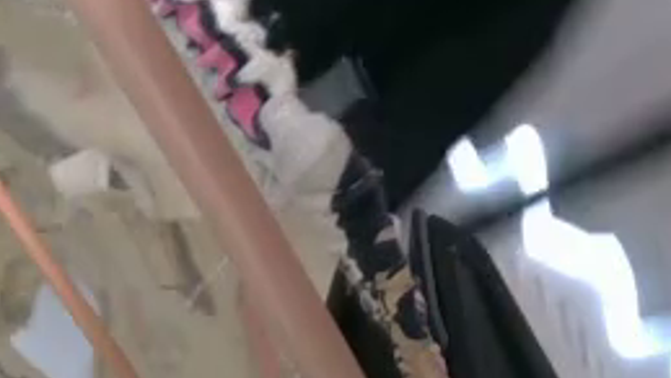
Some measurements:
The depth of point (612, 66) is 4 feet.
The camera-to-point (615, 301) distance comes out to 5 feet.
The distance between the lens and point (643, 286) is 5 feet.
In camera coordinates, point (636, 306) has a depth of 5 feet.
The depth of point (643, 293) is 5 feet.
